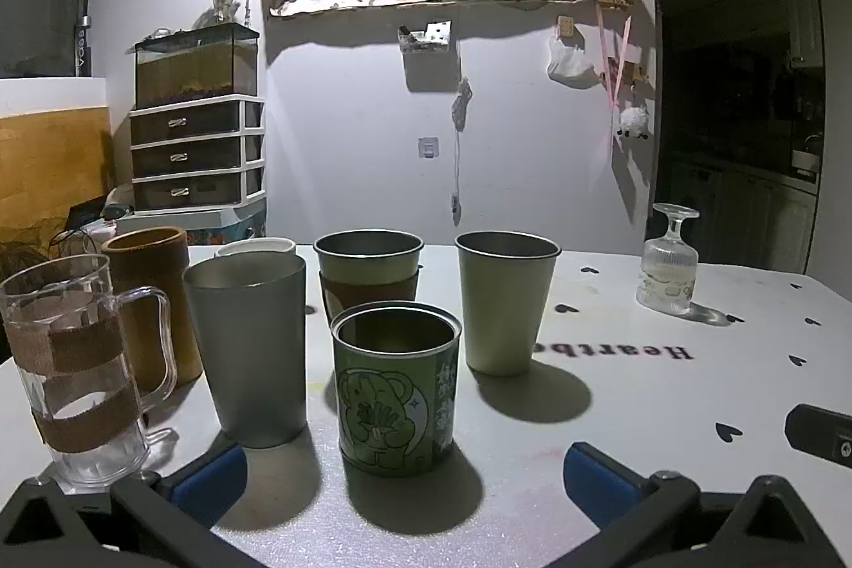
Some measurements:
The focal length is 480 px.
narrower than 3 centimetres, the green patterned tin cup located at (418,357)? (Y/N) N.
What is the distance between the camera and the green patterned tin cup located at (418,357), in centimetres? 23.9
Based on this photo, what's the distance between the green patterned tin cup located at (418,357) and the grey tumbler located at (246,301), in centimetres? 9.4
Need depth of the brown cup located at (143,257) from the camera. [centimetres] 30.1
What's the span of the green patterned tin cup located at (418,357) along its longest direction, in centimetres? 10.6
